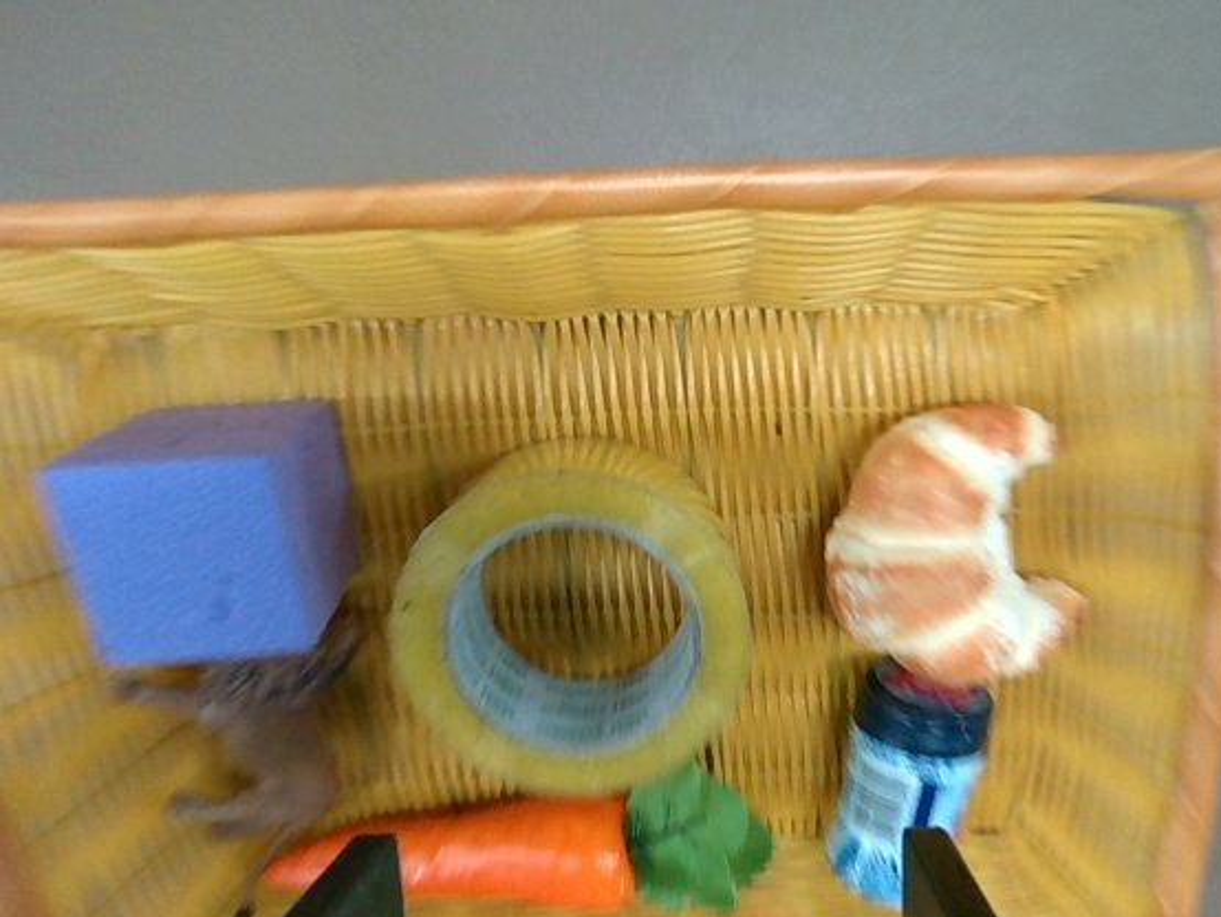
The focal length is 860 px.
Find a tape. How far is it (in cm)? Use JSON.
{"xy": [552, 732], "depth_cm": 28.8}
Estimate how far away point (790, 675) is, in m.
0.328
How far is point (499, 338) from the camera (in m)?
0.282
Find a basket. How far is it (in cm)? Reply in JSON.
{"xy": [732, 320], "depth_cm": 28.7}
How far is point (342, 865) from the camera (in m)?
0.134
